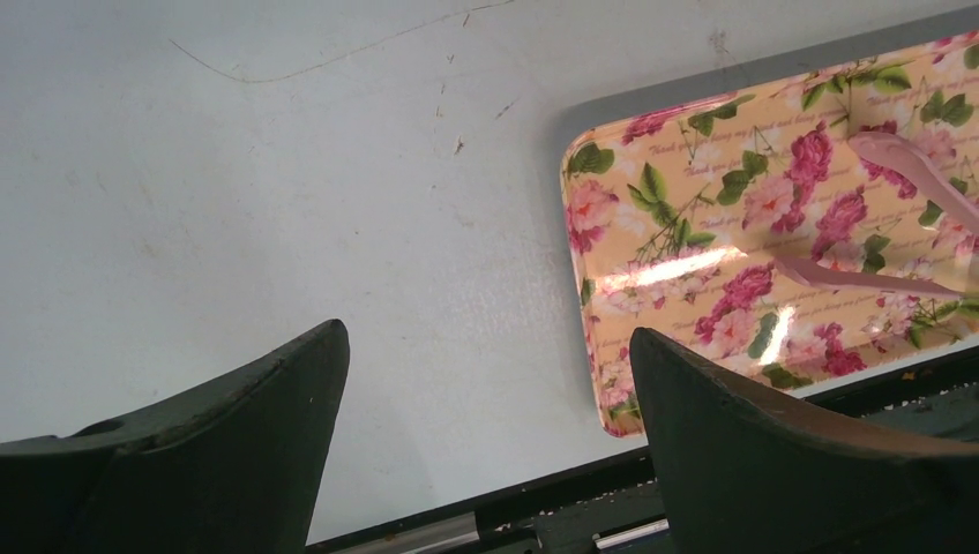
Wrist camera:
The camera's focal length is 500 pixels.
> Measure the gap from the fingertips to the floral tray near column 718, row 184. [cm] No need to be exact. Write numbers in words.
Twenty-one centimetres
